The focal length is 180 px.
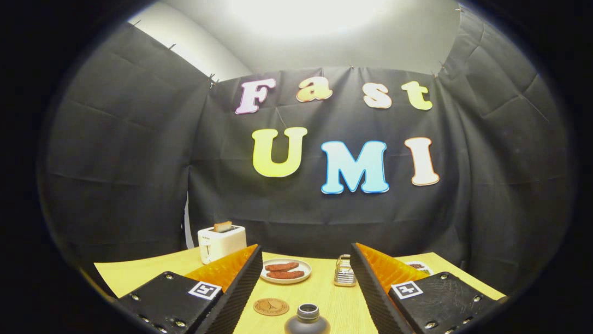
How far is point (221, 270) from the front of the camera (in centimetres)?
9.3

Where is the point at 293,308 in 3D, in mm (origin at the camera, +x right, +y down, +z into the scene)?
(-16, 413, 317)

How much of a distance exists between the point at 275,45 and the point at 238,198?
2839mm

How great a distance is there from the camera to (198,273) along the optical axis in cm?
8.2

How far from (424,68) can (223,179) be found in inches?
116.46

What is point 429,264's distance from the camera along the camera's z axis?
441 millimetres

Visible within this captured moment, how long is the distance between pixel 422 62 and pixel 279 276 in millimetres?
3040

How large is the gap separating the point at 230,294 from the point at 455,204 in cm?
101.2

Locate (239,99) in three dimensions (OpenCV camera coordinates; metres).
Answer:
(-0.446, -0.603, 1.248)

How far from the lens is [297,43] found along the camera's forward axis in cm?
216.1

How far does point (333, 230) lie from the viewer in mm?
805

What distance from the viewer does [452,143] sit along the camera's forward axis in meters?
0.699

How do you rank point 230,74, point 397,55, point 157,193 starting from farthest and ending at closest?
point 230,74, point 397,55, point 157,193

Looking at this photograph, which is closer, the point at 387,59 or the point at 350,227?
the point at 350,227

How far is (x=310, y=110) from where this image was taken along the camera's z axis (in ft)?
3.351

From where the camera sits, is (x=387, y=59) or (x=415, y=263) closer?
(x=415, y=263)

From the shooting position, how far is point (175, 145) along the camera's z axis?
3.614 feet
